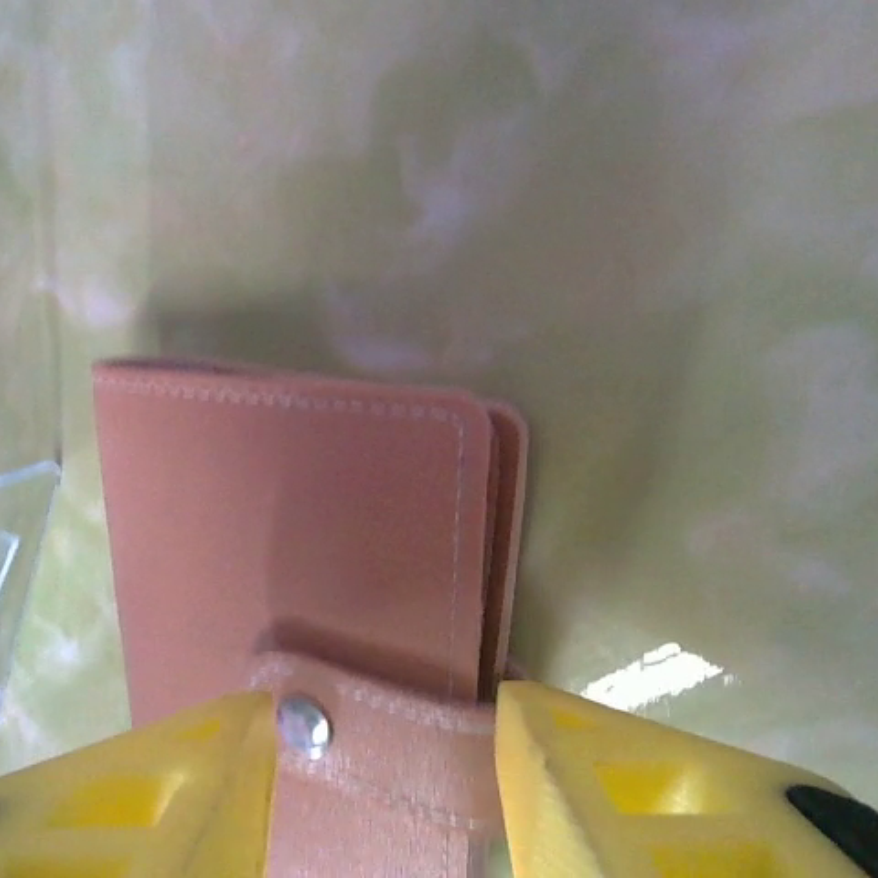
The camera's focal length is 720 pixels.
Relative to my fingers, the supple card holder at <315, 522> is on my left.
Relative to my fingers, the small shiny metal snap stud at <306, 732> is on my left.
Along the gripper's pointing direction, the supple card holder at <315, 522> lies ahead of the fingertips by 0.02 metres.
